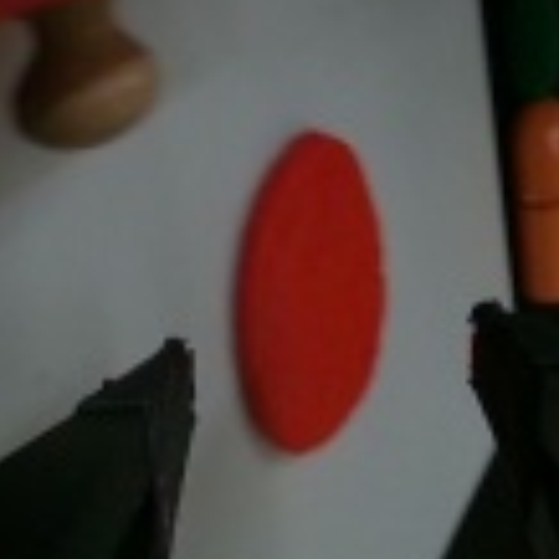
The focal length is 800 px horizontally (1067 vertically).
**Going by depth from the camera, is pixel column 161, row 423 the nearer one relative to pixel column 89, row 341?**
yes

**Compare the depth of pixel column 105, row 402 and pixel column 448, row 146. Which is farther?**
Between pixel column 105, row 402 and pixel column 448, row 146, the more distant from the lens is pixel column 448, row 146.

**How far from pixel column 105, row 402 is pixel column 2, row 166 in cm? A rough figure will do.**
distance from pixel column 2, row 166 to pixel column 105, row 402 is roughly 10 centimeters

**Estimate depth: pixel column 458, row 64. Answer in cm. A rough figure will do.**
Pixel column 458, row 64 lies at roughly 39 centimeters from the camera.

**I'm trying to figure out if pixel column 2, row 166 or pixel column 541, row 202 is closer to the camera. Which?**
Comparing pixel column 2, row 166 with pixel column 541, row 202, the nearer to the camera is pixel column 2, row 166.

